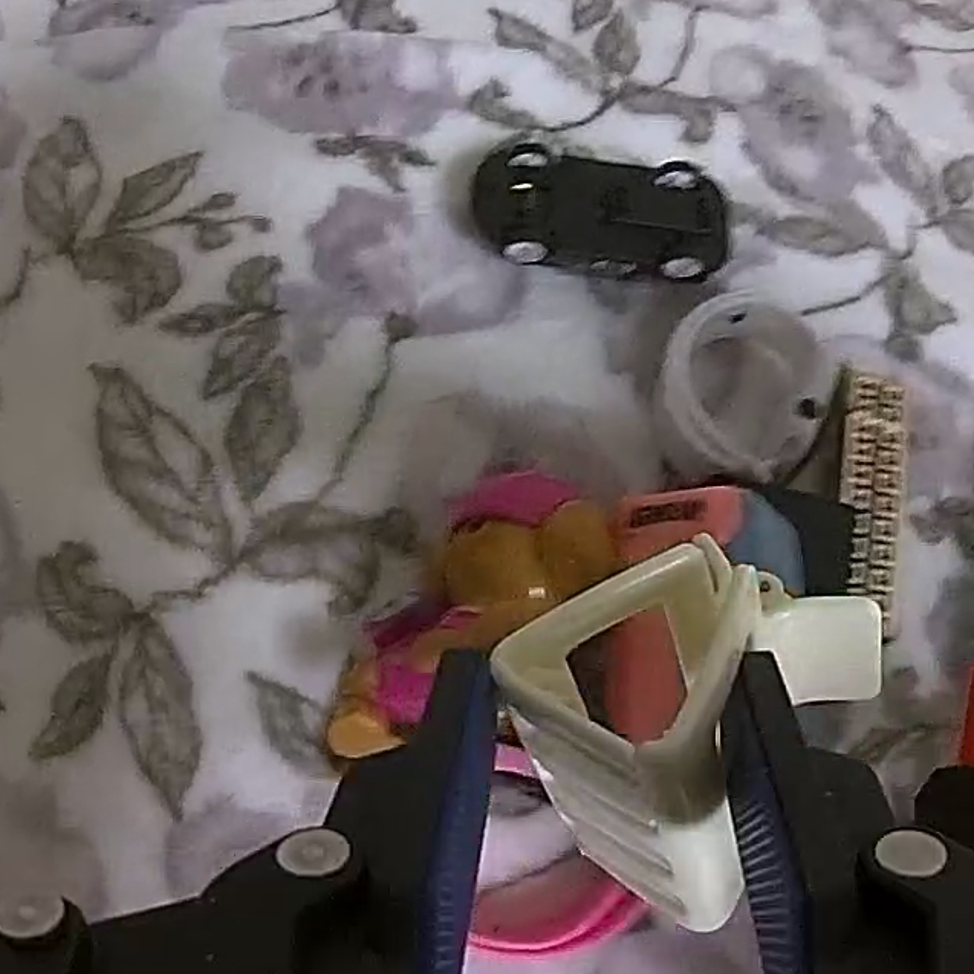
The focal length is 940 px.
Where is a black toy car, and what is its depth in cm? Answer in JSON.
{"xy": [606, 219], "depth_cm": 25.2}
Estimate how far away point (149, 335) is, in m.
0.224
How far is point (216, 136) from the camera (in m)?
0.253
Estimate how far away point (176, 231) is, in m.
0.238
